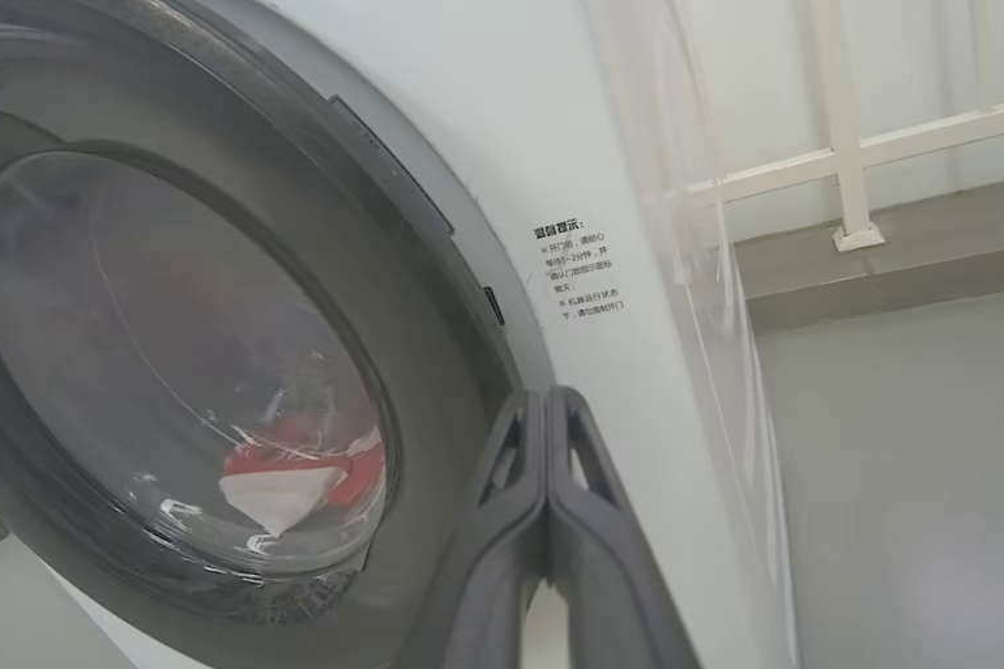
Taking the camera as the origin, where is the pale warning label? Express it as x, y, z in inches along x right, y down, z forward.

0.9, -0.7, 10.5

